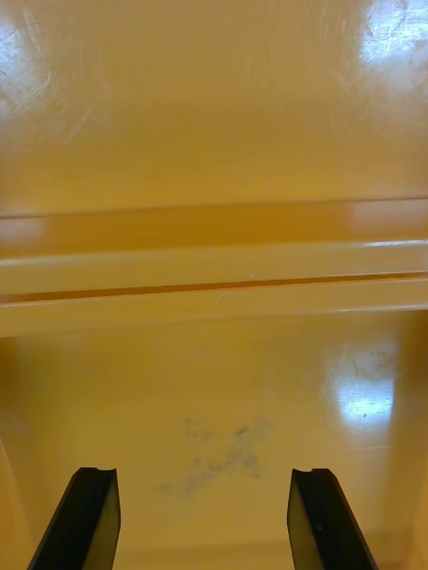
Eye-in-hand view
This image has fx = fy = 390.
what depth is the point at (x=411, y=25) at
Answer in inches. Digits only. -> 7.1
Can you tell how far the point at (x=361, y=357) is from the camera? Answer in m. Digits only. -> 0.244
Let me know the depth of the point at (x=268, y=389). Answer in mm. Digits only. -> 248
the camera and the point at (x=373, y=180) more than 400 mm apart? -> No.
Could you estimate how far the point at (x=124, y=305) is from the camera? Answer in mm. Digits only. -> 150
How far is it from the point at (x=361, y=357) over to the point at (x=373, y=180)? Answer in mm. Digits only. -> 110
